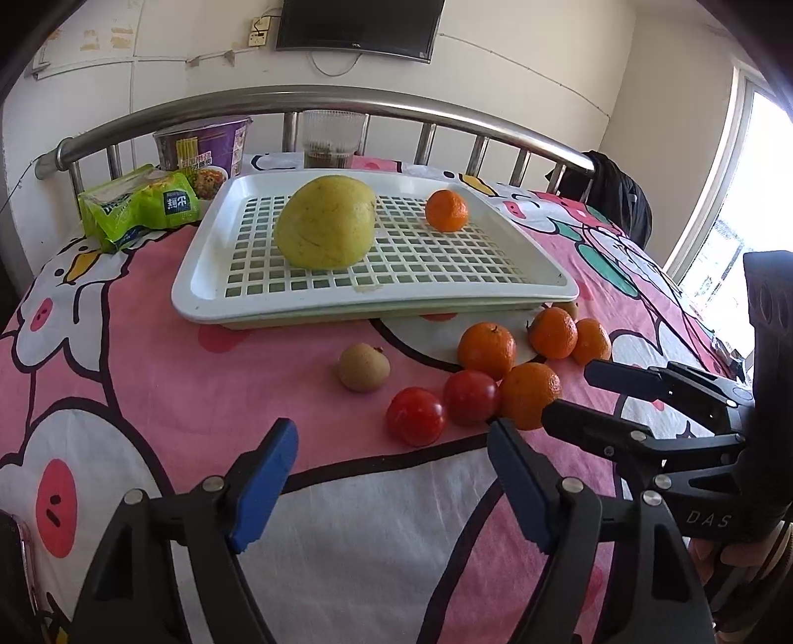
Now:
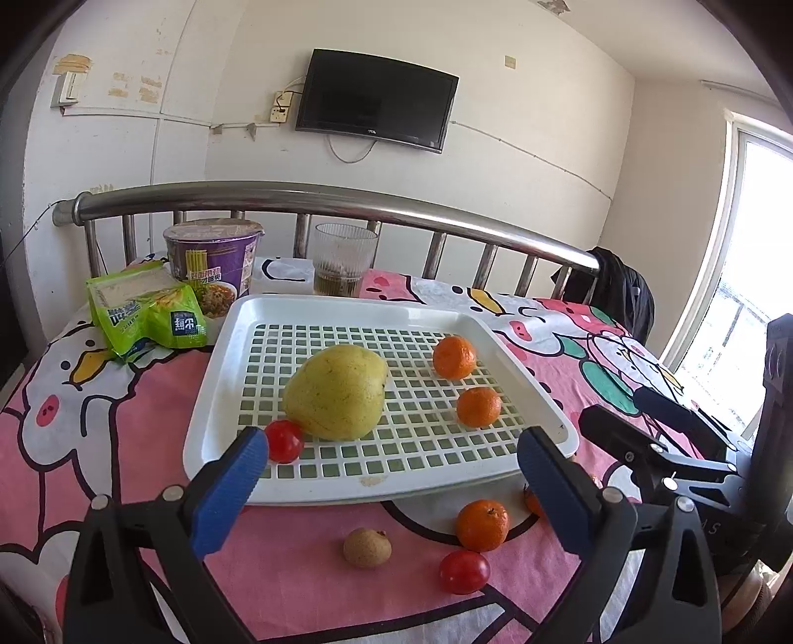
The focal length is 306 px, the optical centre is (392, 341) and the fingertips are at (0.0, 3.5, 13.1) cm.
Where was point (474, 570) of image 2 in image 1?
[482, 392]
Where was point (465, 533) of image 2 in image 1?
[468, 356]
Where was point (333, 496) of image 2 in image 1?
[325, 302]
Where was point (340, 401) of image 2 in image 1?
[329, 211]
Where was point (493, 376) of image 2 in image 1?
[487, 235]
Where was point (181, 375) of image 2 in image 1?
[174, 245]
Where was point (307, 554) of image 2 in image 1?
[300, 380]
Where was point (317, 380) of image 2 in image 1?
[307, 197]
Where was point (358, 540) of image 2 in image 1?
[353, 356]
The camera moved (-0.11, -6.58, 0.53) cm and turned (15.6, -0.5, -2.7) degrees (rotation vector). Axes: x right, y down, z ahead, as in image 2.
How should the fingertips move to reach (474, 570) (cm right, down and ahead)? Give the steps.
Same point in image 1: (482, 392)
Lens distortion: too large to triangulate
Estimated depth ≈ 13.6 cm
Right of the camera ≈ 4.8 cm
Down from the camera ≈ 13.3 cm
From the fingertips = (right, down, depth) - fingertips = (4.8, 13.3, 13.6) - (0.0, 3.5, 13.1) = (4.8, 9.8, 0.5) cm
Between the fingers? no
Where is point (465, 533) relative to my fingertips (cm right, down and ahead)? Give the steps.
Same point in image 1: (468, 356)
Lens distortion: too large to triangulate
Estimated depth ≈ 16.4 cm
Right of the camera ≈ 4.7 cm
Down from the camera ≈ 12.3 cm
From the fingertips = (right, down, depth) - fingertips = (4.7, 12.3, 16.4) - (0.0, 3.5, 13.1) = (4.7, 8.8, 3.3) cm
Between the fingers? no
